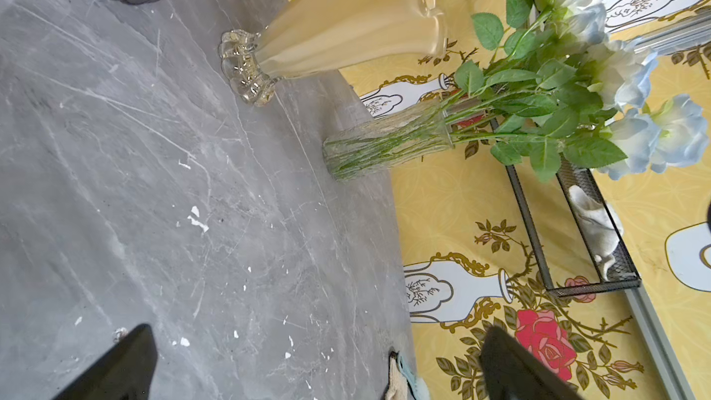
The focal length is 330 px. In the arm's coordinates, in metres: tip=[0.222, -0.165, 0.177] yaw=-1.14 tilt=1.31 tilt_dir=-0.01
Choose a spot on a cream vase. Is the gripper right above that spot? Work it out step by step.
Cream vase: pixel (350, 6)
Where the gripper would land: (27, 366)
Gap right in the picture ≈ 0.080 m
Gap up in the picture ≈ 0.263 m
Picture right, in the arm's axes = (cos(yaw), sin(yaw)) = (cos(-1.14), sin(-1.14)) = (0.418, -0.909)
Picture up, in the arm's axes = (-sin(yaw), cos(yaw)) = (0.909, 0.418)
Move = gap right · picture right + gap up · picture up = 0.080 · (0.418, -0.909) + 0.263 · (0.909, 0.418) = (0.273, 0.037) m
New position = tip + move = (0.222, -0.165) + (0.273, 0.037) = (0.495, -0.128) m
Length of the move = √(0.273² + 0.037²) = 0.275 m
Lined up (within 0.02 m)? 0.275 ≥ 0.02, so no
